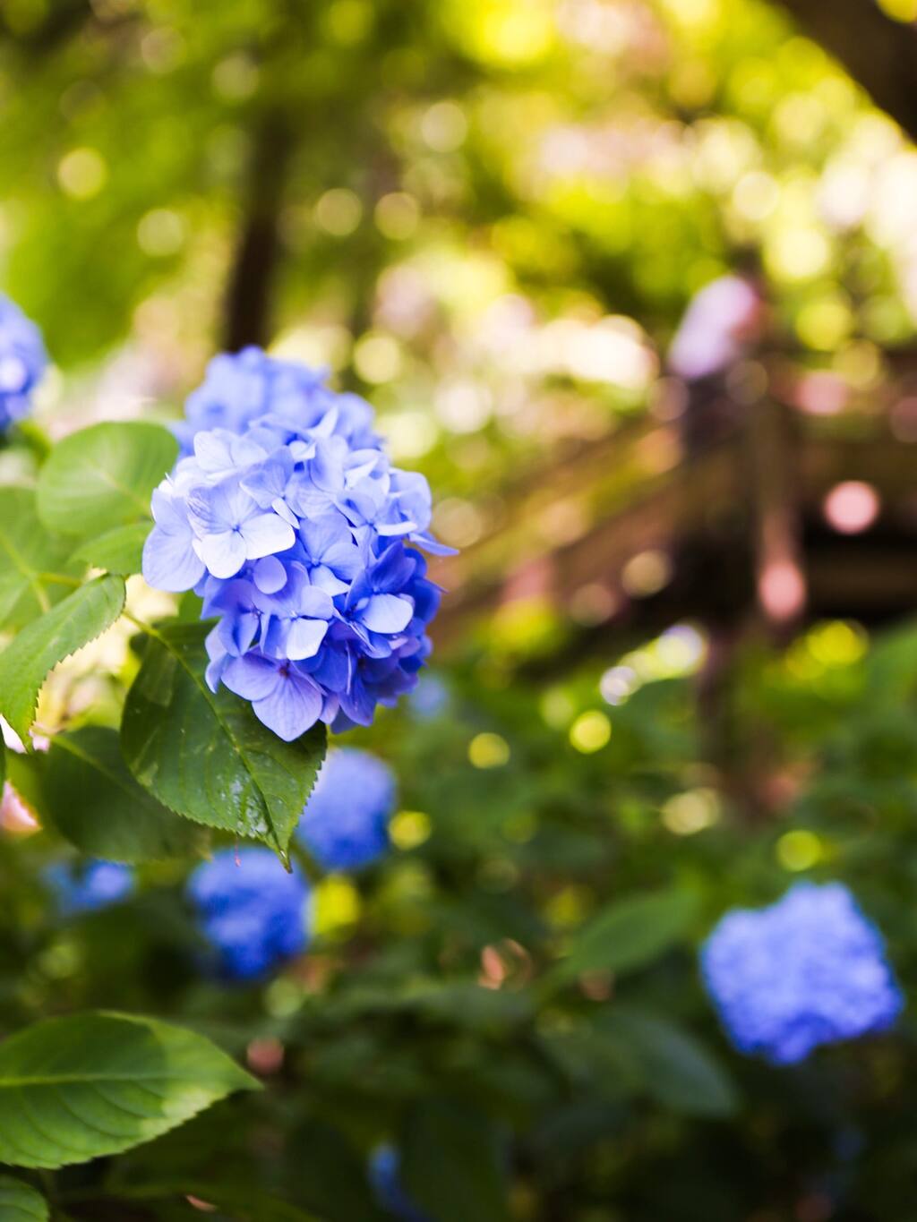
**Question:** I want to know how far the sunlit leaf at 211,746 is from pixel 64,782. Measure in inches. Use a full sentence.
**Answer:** As the crow flies, the sunlit leaf at 211,746 to pixel 64,782 is 4.4 inches.

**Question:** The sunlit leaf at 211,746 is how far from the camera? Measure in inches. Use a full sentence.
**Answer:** The picture puts the sunlit leaf at 211,746 at a depth of 30.6 inches.

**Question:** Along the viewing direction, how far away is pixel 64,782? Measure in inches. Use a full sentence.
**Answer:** The picture puts pixel 64,782 at a depth of 33.8 inches.

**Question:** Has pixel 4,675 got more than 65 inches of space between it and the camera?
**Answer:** no

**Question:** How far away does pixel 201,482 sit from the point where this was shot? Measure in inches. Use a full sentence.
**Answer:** Pixel 201,482 lies at roughly 30.4 inches from the camera.

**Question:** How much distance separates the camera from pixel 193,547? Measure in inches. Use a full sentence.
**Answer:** Along the camera's viewing axis, pixel 193,547 is 30.1 inches out.

